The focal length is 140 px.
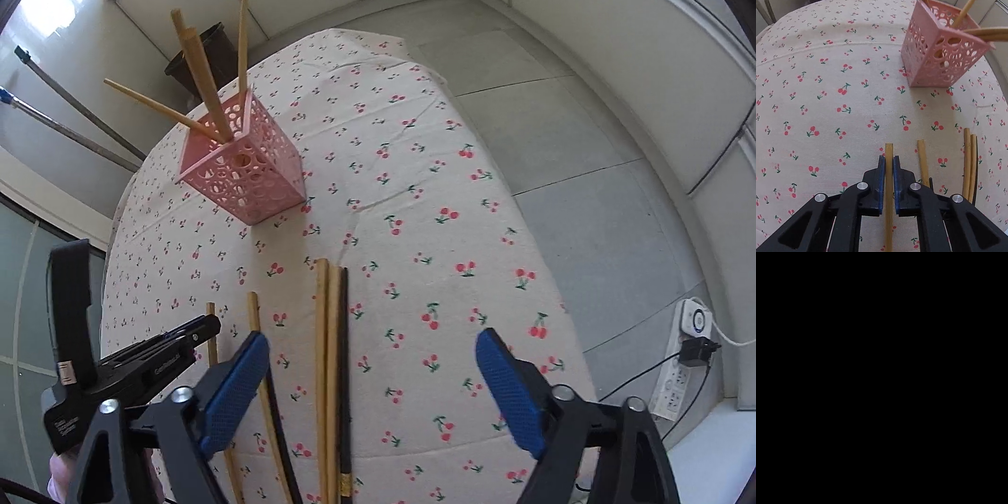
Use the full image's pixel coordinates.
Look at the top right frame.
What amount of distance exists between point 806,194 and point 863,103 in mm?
130

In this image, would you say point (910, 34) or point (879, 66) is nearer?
point (910, 34)

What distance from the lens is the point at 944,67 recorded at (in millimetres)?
132

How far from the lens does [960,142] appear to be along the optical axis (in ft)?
0.519

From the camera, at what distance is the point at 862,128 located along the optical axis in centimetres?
15.3

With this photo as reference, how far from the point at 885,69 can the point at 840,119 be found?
0.092m

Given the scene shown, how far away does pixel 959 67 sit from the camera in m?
0.129

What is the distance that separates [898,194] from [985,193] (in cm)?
17.1

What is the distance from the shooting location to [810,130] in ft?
0.480

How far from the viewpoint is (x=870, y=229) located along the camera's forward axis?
0.396 feet

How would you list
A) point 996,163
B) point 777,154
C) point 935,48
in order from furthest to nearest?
point 996,163
point 777,154
point 935,48

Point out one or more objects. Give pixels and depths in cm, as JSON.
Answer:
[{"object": "bamboo chopstick", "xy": [889, 150], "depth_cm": 13.6}, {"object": "cherry-print tablecloth", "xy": [824, 115], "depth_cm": 15.3}, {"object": "pink perforated holder", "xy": [936, 55], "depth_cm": 11.3}]

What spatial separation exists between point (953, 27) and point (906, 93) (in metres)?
0.112

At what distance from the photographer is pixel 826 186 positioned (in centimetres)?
13.1

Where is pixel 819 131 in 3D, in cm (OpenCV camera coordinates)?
(-7.4, 0.6, 14.7)

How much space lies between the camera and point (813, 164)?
0.446 ft

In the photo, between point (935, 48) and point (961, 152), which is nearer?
point (935, 48)

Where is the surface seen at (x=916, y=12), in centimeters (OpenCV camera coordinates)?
(3.6, -12.4, 10.5)
